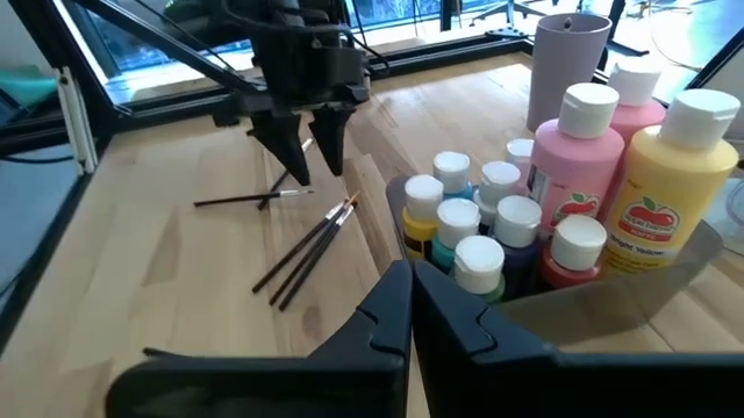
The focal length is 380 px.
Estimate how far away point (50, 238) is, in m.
0.411
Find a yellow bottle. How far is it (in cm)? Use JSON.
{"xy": [680, 158], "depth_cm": 20.2}
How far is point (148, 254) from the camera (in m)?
0.382
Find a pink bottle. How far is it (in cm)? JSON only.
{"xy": [577, 150], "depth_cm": 21.8}
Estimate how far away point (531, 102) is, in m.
0.483
